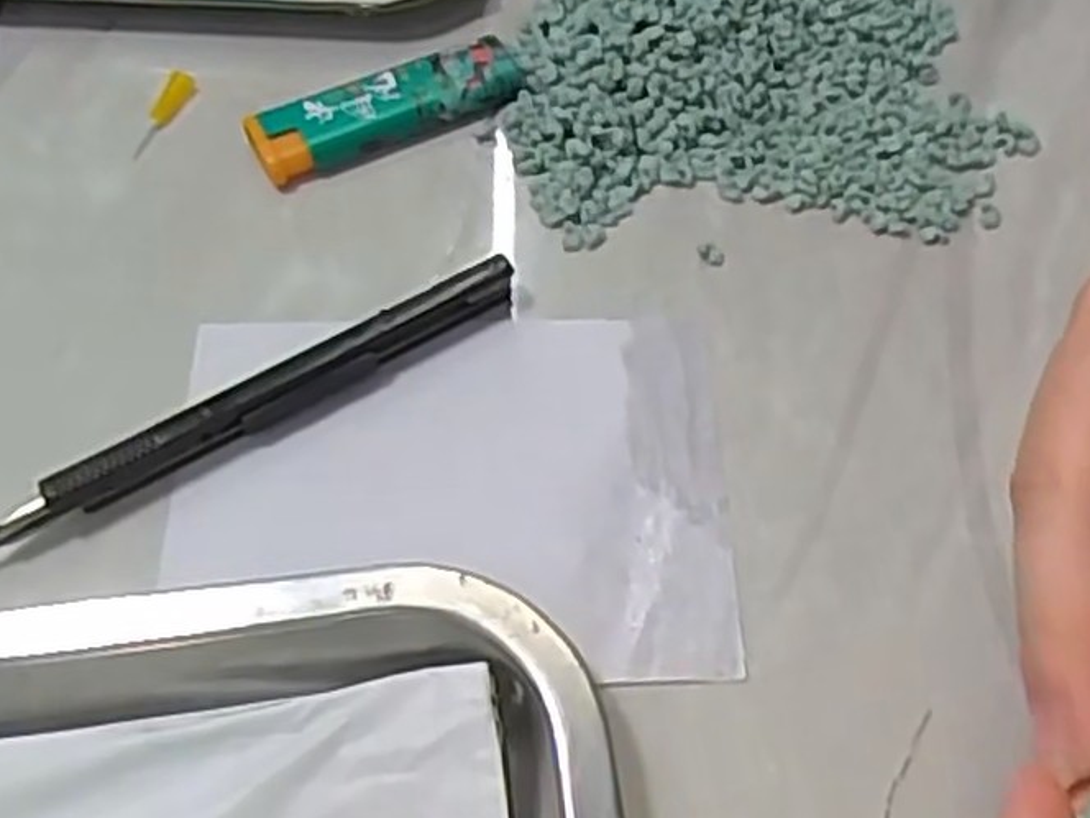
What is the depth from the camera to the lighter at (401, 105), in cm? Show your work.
Opposite edges: (256, 157), (521, 63)
True size parallel to the image plane: about 8.3 cm
Size in pixels = sqrt((521 - 256)^2 + (157 - 63)^2) = 281 px
Focal length: about 1180 px
Distance = focal length * true size / size in pixels = 1180 * 8.3 / 281 = 34.9 cm
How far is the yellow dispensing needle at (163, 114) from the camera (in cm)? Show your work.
Opposite edges: (188, 73), (136, 157)
True size parallel to the image plane: about 2.9 cm
Size in pixels = sqrt((188 - 136)^2 + (157 - 73)^2) = 99 px
Distance = focal length * true size / size in pixels = 1180 * 2.9 / 99 = 34.6 cm
